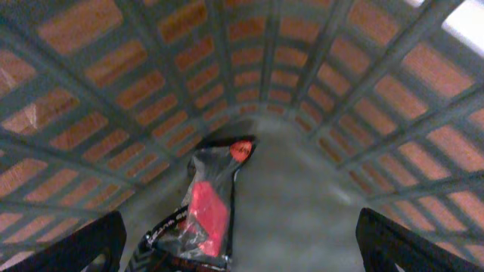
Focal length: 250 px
Estimate the round orange sticker's real width, not how big it looks in the image. Measure in meters.
=> It measures about 0.017 m.
From this vantage point, how far off is the round orange sticker, in meters?
=> 0.202 m.
